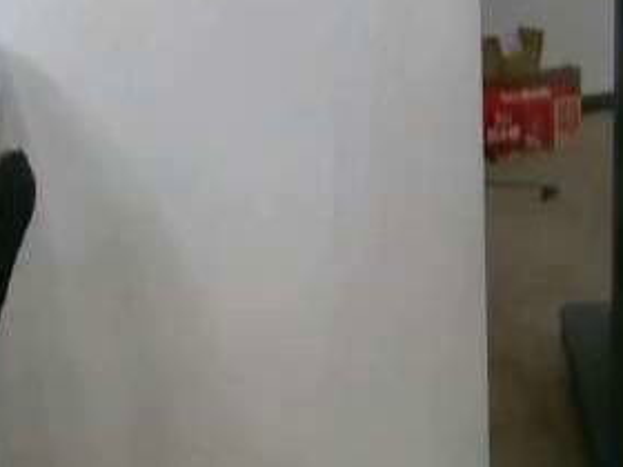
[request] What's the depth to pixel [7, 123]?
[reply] It's 52.7 centimeters away.
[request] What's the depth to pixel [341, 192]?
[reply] It's 58.4 centimeters away.
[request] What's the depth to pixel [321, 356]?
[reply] It's 60.7 centimeters away.
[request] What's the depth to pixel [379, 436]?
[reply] It's 63.0 centimeters away.
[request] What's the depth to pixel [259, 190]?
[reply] It's 57.1 centimeters away.
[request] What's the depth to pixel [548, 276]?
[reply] It's 152.3 centimeters away.
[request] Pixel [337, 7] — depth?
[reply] Looks like 55.6 centimeters.
